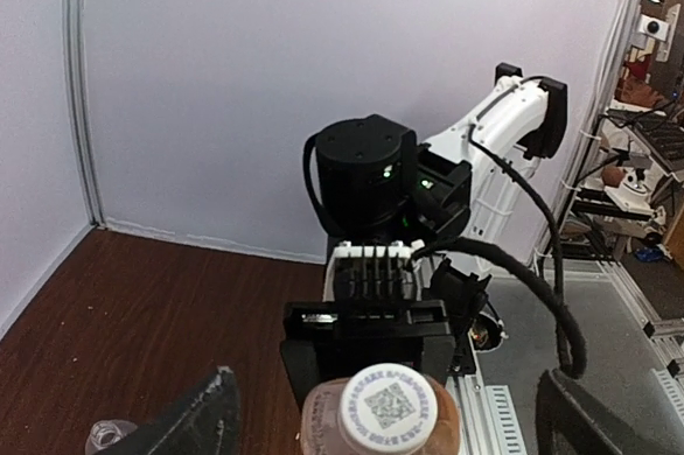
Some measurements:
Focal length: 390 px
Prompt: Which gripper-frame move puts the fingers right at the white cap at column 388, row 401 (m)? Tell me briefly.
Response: 0.000 m to the right, 0.013 m down and 0.007 m forward in the hand's frame.

